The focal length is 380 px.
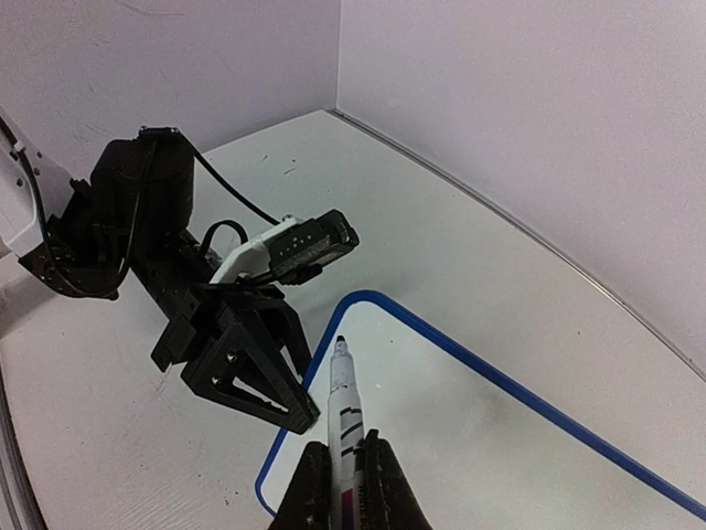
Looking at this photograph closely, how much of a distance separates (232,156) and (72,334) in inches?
15.49

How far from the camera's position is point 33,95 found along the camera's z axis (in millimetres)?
374

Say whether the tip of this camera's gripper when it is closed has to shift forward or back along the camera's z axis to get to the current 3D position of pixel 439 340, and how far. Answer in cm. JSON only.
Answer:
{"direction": "forward", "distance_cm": 7.9}

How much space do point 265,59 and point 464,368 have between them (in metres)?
0.649

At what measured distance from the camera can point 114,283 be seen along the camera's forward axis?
0.241 meters

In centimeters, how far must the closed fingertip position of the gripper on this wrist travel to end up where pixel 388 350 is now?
9.5

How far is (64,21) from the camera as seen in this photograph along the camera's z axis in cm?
34.3

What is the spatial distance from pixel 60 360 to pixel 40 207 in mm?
240

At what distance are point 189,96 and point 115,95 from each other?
0.431 feet

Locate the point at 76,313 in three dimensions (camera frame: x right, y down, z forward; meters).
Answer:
(-0.331, 0.058, 0.388)

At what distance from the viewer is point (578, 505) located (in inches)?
5.58

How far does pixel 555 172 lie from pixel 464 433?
0.457 meters

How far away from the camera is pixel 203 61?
541mm

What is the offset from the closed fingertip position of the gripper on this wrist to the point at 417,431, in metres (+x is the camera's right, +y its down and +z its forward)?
(0.036, 0.035, 0.090)

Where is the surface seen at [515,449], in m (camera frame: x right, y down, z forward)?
(0.084, 0.090, 0.158)

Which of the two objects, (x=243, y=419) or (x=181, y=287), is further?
(x=243, y=419)

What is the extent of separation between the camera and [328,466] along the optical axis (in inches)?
3.19

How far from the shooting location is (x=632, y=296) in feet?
1.498

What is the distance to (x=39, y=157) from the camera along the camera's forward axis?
207 millimetres

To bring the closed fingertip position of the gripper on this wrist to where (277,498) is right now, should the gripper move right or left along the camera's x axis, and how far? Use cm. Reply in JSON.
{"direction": "left", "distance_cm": 5.3}

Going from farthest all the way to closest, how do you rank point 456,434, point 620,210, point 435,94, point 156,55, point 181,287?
point 435,94, point 156,55, point 620,210, point 181,287, point 456,434

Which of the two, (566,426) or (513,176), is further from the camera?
(513,176)

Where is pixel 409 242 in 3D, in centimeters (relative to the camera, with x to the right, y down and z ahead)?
(8.7, -3.2, 50.1)

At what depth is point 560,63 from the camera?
15.59 inches

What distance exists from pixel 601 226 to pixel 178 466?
23.59 inches

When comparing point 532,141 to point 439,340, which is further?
point 532,141

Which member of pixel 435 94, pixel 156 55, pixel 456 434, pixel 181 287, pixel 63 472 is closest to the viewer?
pixel 456 434
